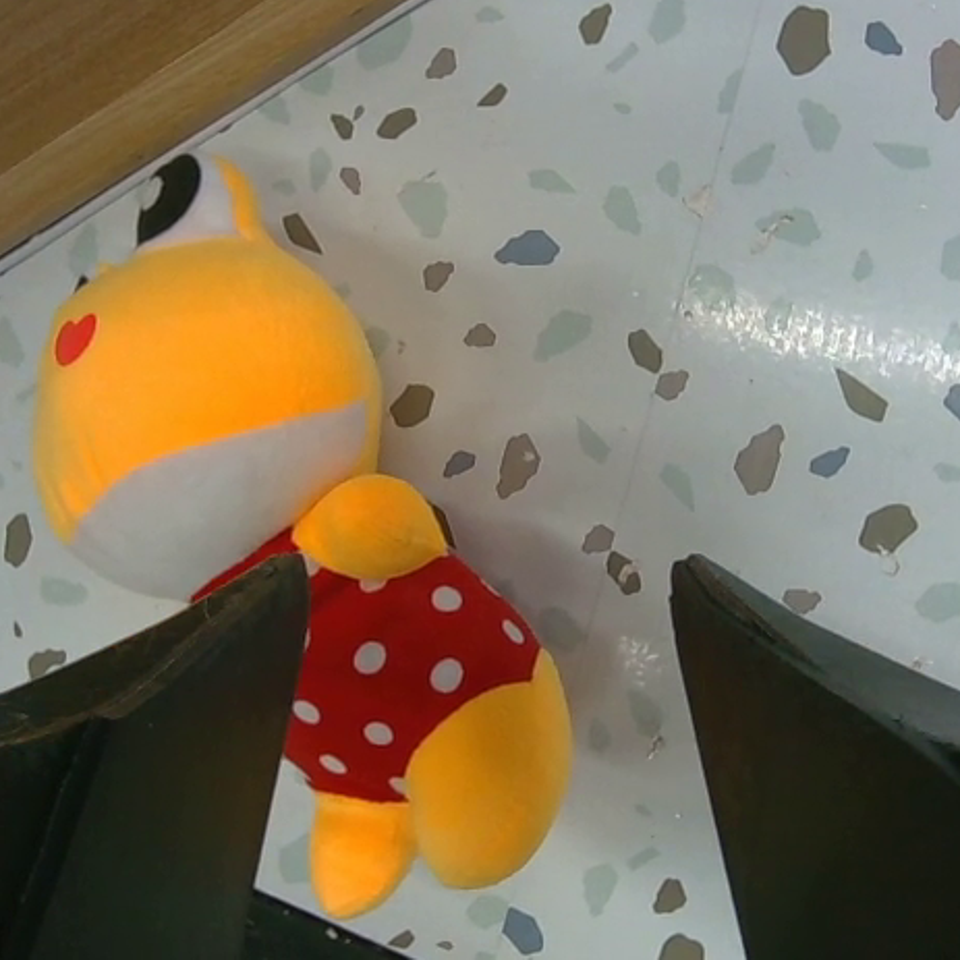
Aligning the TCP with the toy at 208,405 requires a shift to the left.
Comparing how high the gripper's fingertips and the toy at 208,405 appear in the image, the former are lower.
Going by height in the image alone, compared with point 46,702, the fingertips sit higher.
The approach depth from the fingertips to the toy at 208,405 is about 48 mm.
